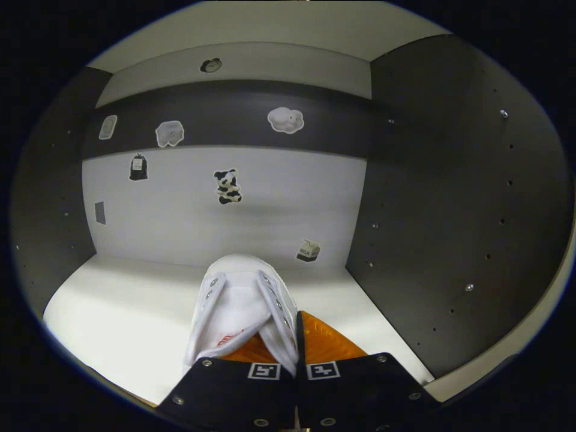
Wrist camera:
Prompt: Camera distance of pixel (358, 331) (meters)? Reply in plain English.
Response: Along the camera's viewing axis, pixel (358, 331) is 0.185 m out.

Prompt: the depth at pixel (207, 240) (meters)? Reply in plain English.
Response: From the viewpoint of this photo, pixel (207, 240) is 0.280 m away.

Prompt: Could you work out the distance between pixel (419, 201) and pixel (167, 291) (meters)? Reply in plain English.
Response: The segment joining pixel (419, 201) and pixel (167, 291) has a length of 0.354 m.

